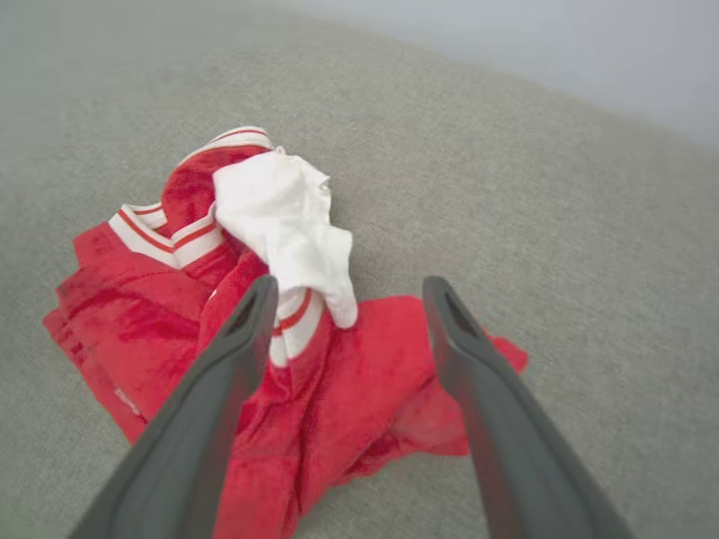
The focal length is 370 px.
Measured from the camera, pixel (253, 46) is 0.350 m away.
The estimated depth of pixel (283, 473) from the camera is 0.137 m.
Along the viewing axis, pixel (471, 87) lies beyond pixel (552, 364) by 0.121 m.
